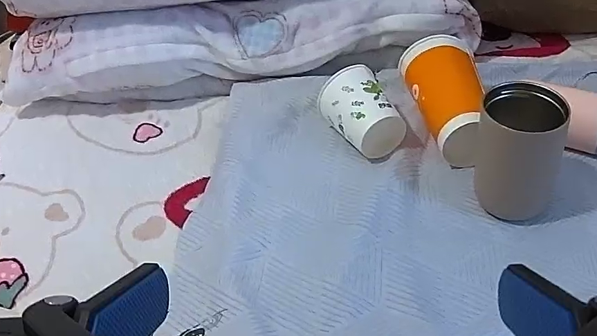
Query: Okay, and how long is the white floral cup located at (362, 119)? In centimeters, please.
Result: 10.1cm
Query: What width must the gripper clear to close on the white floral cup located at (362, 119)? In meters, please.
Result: 0.059m
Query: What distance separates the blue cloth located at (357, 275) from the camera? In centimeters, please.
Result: 41.3cm
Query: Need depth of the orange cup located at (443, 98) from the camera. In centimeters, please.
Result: 50.1cm
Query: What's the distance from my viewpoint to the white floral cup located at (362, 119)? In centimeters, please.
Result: 50.2cm
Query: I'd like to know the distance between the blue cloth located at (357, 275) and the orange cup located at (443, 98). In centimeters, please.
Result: 19.8cm
